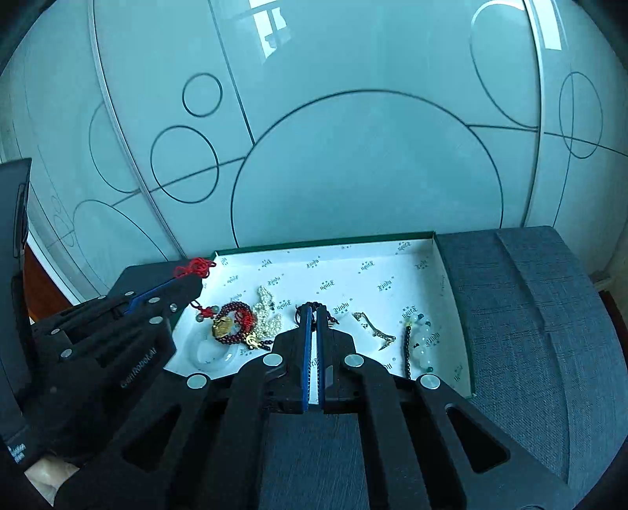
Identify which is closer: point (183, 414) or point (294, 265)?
point (183, 414)

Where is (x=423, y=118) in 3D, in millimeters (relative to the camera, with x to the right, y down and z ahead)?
(148, -184, 266)

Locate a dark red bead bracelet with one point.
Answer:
(232,314)

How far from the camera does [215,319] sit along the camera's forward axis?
0.898 feet

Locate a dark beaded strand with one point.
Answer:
[314,304]

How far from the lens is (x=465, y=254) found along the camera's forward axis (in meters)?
0.289

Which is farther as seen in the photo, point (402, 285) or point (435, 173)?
point (435, 173)

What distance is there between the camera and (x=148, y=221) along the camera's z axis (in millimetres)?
442

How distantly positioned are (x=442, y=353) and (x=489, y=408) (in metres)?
0.079

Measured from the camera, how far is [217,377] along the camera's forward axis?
233mm

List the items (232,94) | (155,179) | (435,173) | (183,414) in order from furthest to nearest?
1. (155,179)
2. (435,173)
3. (232,94)
4. (183,414)

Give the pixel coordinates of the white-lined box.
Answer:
(440, 275)

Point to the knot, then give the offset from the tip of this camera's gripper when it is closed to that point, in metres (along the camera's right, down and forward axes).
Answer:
(195, 268), offset (-0.089, -0.026, 0.035)

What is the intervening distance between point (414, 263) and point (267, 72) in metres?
0.322

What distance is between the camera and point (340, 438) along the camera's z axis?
165 mm

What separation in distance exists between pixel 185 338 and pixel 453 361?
1.053 ft

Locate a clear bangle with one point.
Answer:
[214, 357]

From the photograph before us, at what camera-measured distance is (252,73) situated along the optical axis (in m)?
0.250

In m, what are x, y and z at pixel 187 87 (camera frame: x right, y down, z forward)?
(-0.189, -0.249, 0.260)

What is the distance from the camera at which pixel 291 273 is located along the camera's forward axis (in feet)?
1.116

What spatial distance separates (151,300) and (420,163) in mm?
353

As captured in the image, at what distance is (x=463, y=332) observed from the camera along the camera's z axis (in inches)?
7.20

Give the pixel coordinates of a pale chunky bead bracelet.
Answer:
[422, 341]
